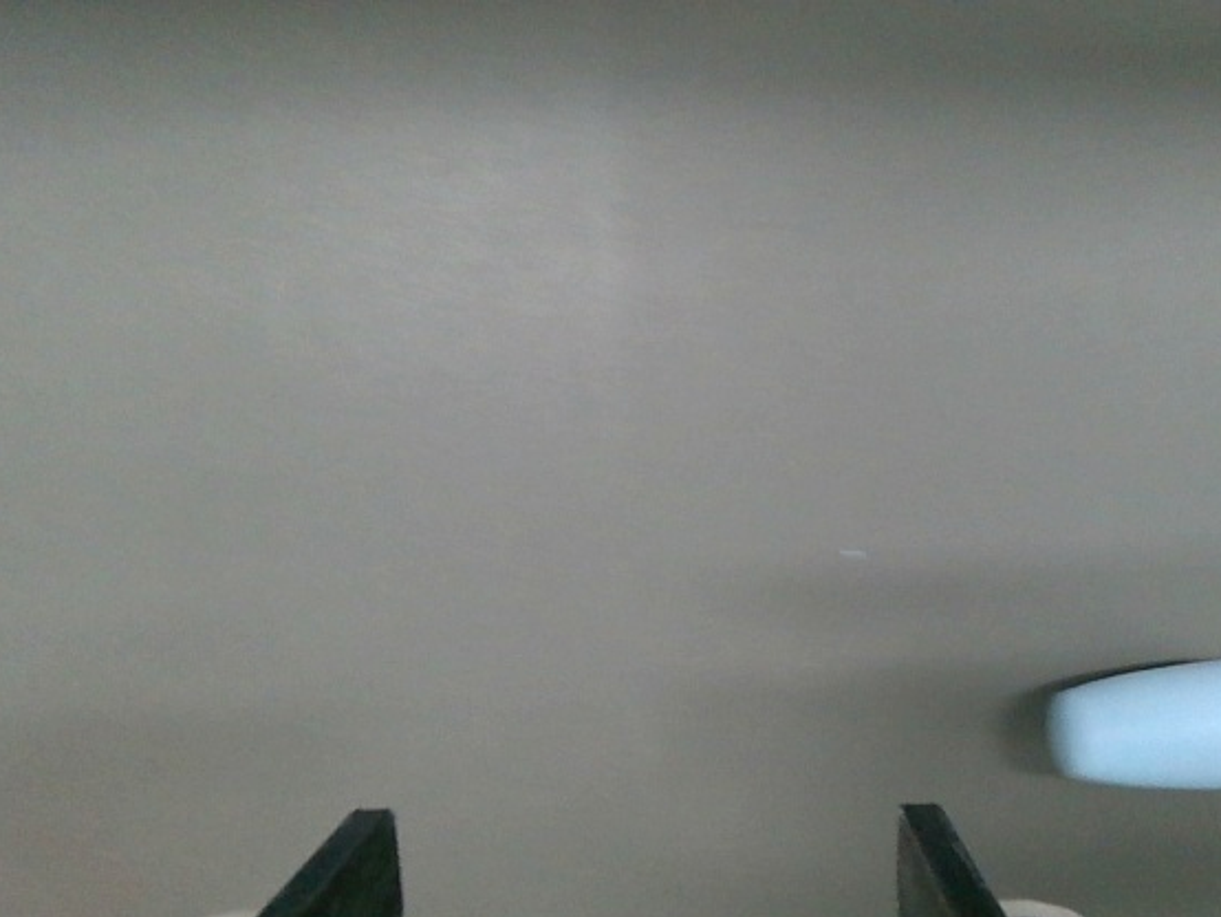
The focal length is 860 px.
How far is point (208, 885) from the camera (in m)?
0.59
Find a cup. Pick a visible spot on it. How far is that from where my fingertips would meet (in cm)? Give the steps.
Where the fingertips would meet: pixel (651, 861), depth ≈ 16.4 cm
Cup: pixel (1167, 724), depth ≈ 50.7 cm
Ahead = object depth - fingertip depth = 50.7 - 16.4 = 34.3 cm
Right of the fingertips ≈ 28.6 cm
Down from the fingertips ≈ 4.9 cm
Total distance = √(ahead² + right² + down²) = √(34.3² + 28.6² + 4.9²) = 44.9 cm
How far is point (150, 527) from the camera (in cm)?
54.6
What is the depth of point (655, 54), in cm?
49.1
